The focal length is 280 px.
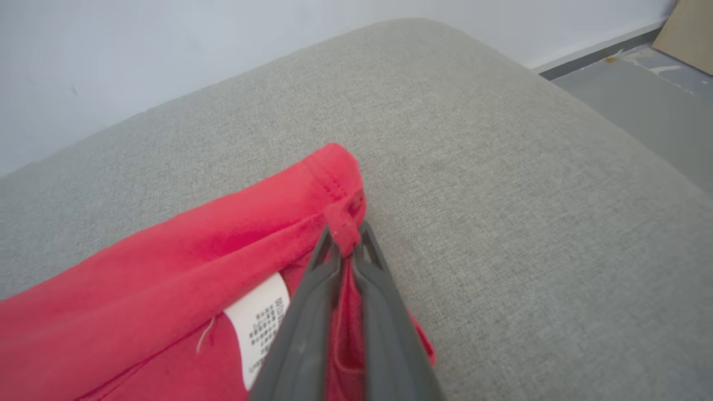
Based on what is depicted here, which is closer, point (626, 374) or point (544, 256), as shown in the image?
point (626, 374)

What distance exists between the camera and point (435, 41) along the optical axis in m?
0.269

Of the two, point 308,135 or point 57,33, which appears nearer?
point 308,135

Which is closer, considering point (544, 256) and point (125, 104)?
point (544, 256)

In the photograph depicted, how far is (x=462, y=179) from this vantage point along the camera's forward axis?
0.160 m

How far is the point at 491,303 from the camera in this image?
0.397 ft

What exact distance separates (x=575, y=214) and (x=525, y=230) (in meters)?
0.030

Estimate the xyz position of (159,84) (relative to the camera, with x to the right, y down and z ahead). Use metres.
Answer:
(-0.286, -0.199, 0.389)

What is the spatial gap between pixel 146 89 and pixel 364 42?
0.330 meters

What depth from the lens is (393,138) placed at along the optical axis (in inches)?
7.36

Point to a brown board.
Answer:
(688, 33)

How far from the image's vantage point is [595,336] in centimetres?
10.9

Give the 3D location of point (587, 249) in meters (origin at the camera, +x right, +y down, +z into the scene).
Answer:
(0.112, 0.014, 0.129)

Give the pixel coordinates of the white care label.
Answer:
(259, 323)

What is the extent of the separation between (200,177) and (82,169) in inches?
5.31

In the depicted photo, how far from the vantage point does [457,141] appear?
17.9 centimetres

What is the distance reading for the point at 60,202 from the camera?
0.206 metres

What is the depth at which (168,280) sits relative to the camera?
0.133 meters

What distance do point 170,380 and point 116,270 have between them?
0.068 m
